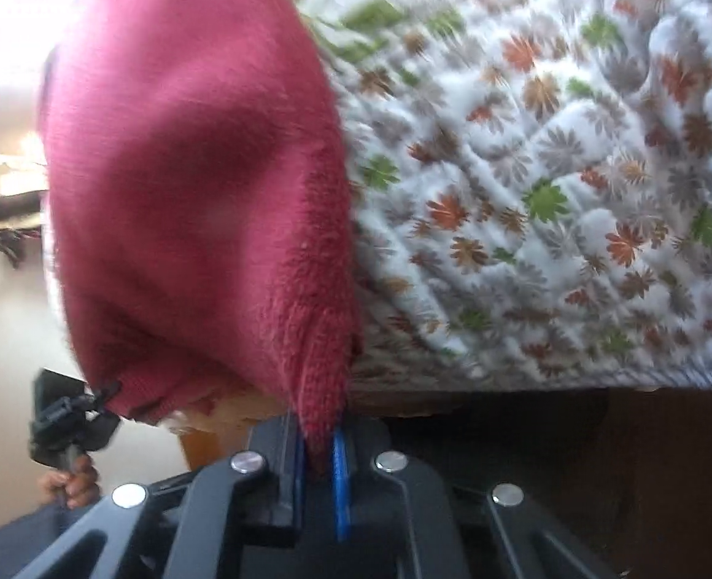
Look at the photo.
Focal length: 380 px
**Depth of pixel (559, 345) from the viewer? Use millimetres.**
roughly 129 mm

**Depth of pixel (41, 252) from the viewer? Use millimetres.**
roughly 1981 mm

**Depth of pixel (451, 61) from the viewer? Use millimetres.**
roughly 99 mm

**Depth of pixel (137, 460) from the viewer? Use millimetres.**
roughly 2004 mm

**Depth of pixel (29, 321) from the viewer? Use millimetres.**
roughly 1829 mm

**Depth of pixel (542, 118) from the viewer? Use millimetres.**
roughly 90 mm

